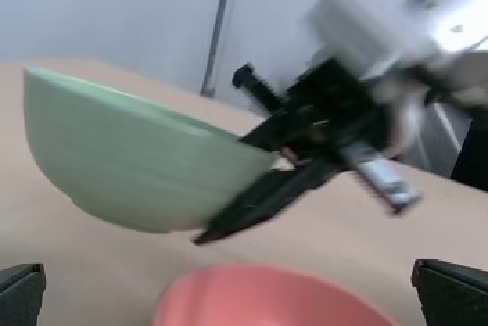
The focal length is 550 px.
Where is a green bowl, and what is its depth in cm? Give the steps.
Location: (144, 167)
Edge pixels: (26, 123), (231, 200)
Apparent size = sqrt((231 - 26)**2 + (200 - 123)**2) = 219 px
Actual size ~ 10.0 cm
Depth = focal length * actual size / apparent size = 550 * 10.0 / 219 = 25.1 cm
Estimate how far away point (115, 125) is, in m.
0.223
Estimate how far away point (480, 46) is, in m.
0.252
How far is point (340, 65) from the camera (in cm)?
25.5
